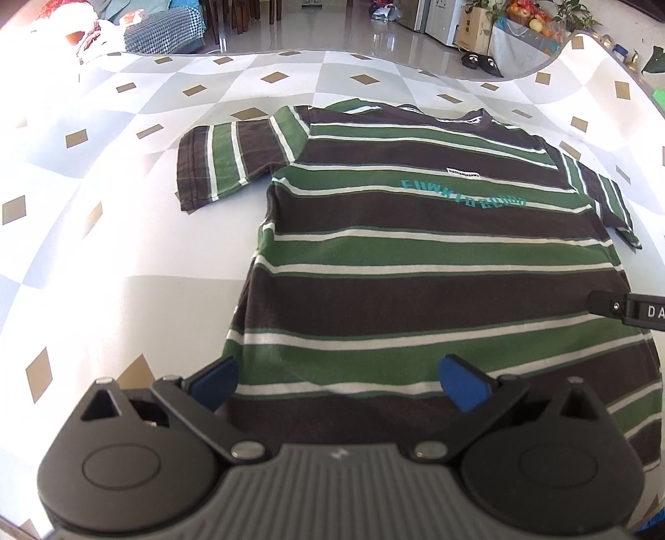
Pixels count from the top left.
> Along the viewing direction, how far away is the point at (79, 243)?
The depth is 10.3 in.
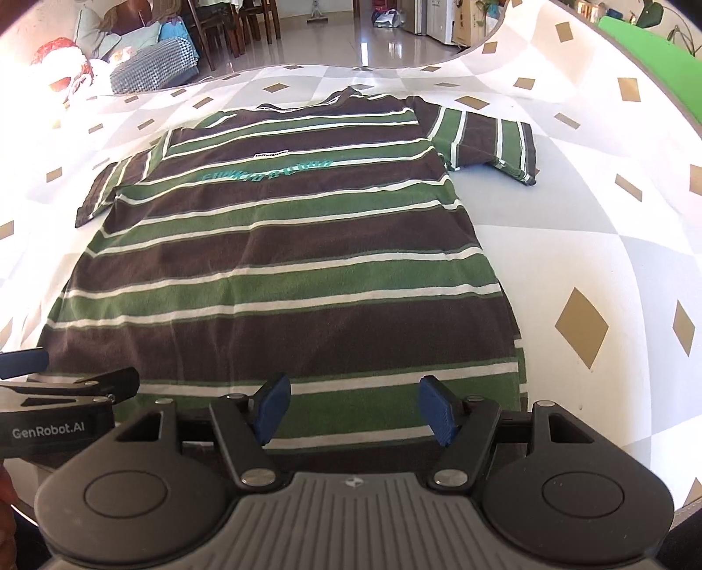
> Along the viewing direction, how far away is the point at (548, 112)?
The depth is 15.9 in.
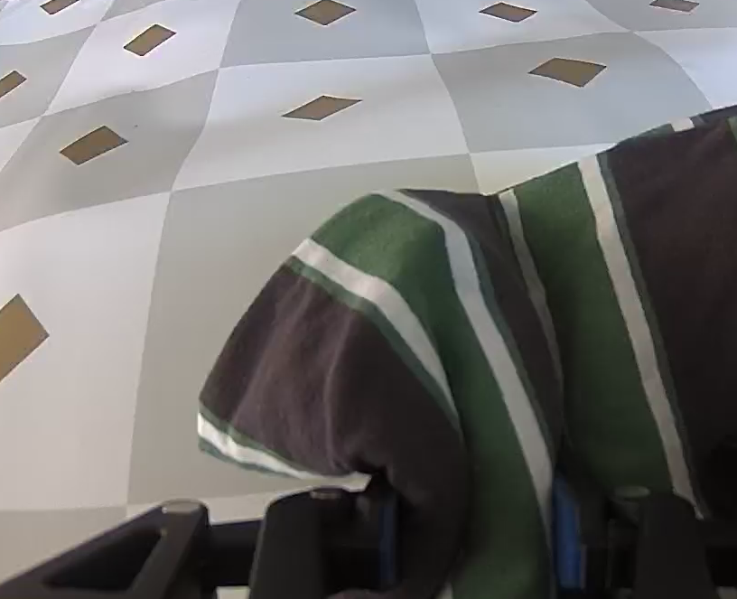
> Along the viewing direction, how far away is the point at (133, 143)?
The depth is 17.9 in.
